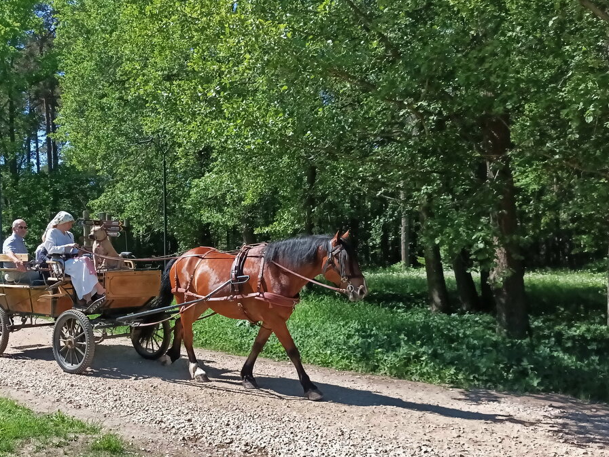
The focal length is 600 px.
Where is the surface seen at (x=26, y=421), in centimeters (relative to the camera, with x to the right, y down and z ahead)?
(-268, 187, 562)

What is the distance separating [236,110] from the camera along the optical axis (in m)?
10.8

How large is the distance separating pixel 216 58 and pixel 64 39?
16005 mm

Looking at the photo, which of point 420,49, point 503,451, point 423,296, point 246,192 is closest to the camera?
point 503,451

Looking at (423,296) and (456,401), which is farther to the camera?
(423,296)

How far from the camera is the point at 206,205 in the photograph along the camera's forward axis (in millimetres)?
18540

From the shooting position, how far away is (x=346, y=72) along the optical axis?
9.49 meters

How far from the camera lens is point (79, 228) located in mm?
29582

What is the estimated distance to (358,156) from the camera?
11059mm

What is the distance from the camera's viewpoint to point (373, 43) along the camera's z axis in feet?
30.4

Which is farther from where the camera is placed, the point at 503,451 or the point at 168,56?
the point at 168,56

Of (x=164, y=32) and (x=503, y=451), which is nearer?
(x=503, y=451)

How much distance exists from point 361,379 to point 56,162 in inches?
1493

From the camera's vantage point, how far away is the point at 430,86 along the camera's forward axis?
8.98 metres

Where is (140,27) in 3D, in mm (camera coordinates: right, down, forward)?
(-4642, -5680, 16798)

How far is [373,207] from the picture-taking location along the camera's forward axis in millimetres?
17835

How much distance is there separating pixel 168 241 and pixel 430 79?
19.7 metres

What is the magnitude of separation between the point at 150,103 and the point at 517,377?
10.5 metres

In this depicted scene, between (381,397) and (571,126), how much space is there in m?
4.61

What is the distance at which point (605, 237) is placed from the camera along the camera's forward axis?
15.4 metres

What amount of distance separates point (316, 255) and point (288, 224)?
9.41 m

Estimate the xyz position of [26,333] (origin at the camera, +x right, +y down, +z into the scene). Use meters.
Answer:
(-5.50, 2.08, 11.53)

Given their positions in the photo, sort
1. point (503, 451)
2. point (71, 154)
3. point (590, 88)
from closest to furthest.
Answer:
1. point (503, 451)
2. point (590, 88)
3. point (71, 154)
